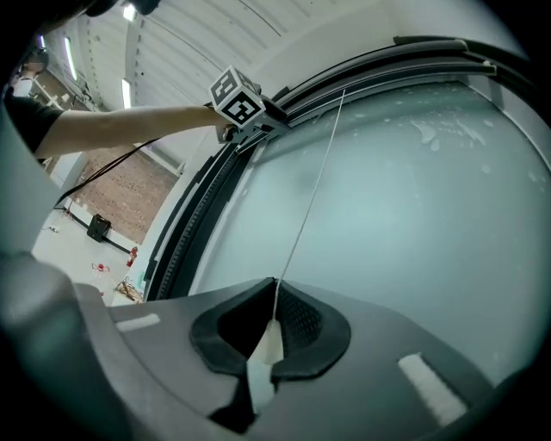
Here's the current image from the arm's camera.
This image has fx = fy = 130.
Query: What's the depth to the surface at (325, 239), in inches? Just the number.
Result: 6.9
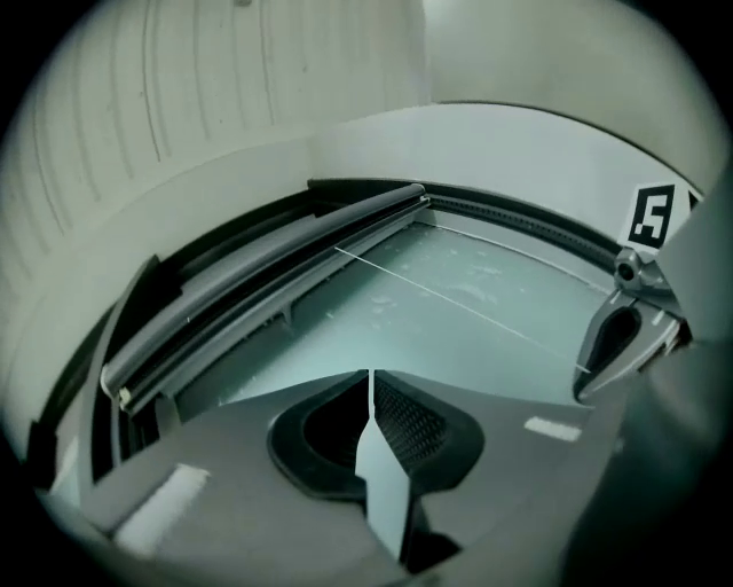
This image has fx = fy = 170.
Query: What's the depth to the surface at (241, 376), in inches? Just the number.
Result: 8.6
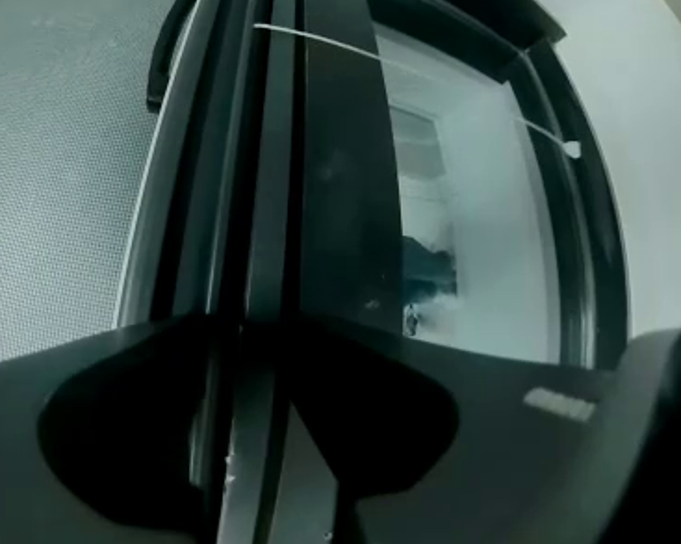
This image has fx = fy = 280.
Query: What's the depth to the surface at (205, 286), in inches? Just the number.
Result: 4.0
